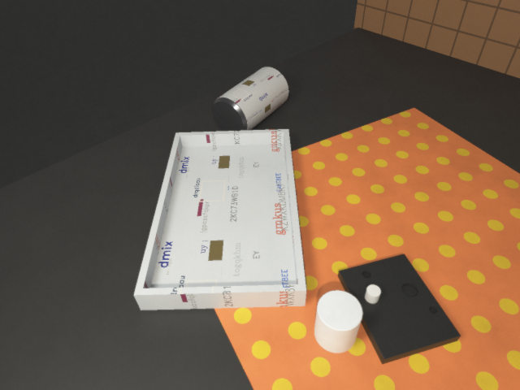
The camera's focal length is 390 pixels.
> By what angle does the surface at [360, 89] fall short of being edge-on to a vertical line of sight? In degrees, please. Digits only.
90
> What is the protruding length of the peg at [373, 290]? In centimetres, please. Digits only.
1.2
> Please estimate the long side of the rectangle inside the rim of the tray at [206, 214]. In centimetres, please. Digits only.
25.1
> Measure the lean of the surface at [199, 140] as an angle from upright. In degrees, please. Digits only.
0
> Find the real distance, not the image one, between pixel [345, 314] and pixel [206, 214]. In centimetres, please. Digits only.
20.8
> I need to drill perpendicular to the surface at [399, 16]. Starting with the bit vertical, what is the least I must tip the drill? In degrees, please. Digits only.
90
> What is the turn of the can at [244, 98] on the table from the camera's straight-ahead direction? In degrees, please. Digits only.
37
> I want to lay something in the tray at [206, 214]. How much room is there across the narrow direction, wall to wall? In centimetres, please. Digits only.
14.8
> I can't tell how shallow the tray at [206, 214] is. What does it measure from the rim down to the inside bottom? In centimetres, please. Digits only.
2.0
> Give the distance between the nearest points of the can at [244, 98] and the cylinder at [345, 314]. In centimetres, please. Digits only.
29.5
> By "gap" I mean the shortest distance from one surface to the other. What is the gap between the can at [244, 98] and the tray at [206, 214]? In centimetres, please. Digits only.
0.7
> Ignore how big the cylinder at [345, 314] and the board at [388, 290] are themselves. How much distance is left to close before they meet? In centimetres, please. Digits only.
0.9
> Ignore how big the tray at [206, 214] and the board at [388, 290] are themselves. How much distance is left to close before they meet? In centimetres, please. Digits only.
3.7
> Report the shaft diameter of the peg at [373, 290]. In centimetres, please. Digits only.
1.3
